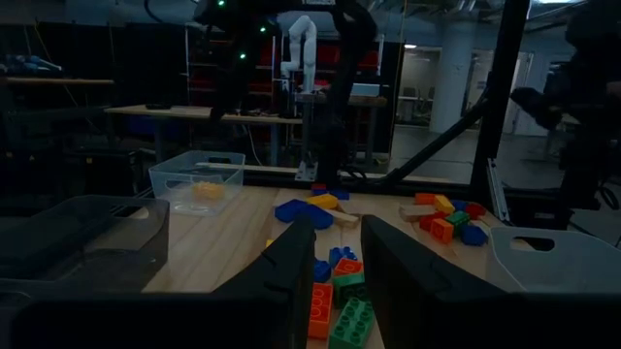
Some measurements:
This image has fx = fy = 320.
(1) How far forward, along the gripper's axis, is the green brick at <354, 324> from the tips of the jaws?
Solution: Looks like 15.2 cm.
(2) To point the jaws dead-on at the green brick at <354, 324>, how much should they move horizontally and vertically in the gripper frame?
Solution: It's 3.2 cm to the right and 19.3 cm down in the gripper's frame.
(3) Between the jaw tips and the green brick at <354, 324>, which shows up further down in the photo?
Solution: In the photo, the green brick at <354, 324> appears further down.
